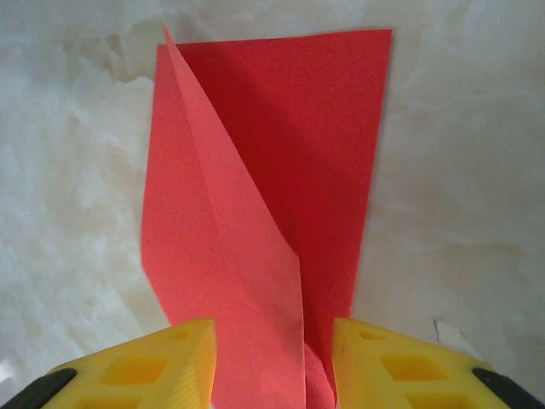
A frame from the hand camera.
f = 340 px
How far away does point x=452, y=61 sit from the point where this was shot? ~8.9 cm.
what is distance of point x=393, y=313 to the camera ~10.3 cm.
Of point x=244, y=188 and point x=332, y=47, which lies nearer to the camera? Point x=332, y=47.
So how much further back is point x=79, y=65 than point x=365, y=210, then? ~6.2 cm.
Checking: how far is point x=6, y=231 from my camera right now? ~22.0 cm.
